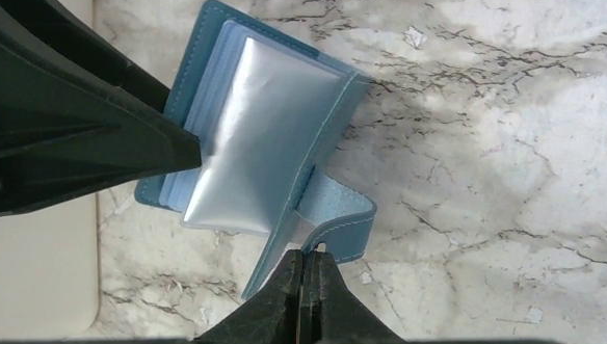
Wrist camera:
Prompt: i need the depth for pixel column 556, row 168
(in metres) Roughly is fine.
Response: 0.19 m.

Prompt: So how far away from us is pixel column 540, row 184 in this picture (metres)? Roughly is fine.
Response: 0.19 m.

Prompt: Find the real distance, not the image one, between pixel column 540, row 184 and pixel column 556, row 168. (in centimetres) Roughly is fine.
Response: 1 cm.

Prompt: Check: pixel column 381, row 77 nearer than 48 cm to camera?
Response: Yes.

